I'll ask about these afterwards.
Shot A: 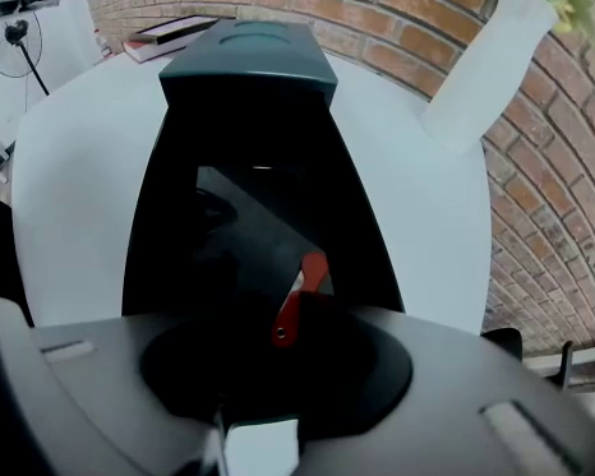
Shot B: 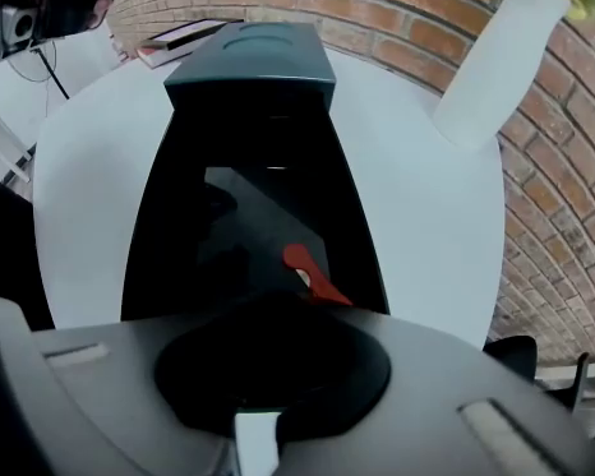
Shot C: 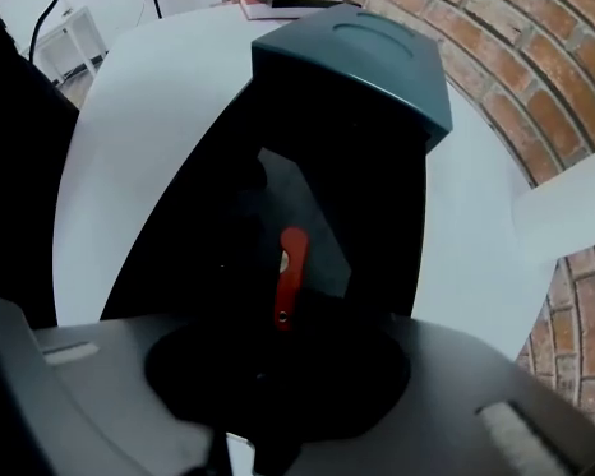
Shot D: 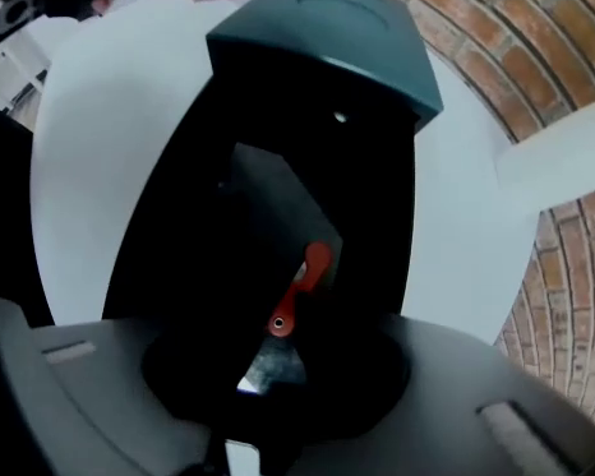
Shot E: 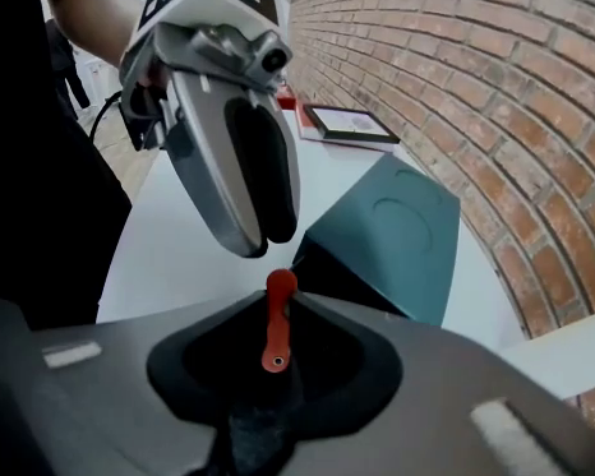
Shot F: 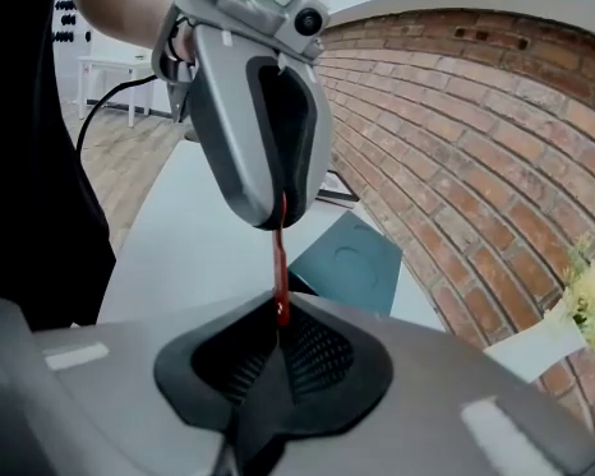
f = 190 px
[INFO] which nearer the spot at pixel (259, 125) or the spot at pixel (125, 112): the spot at pixel (259, 125)
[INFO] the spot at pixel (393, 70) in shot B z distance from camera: 27.3 cm
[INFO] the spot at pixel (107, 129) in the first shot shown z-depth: 14.7 cm
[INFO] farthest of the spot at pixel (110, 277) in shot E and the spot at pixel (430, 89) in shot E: the spot at pixel (430, 89) in shot E
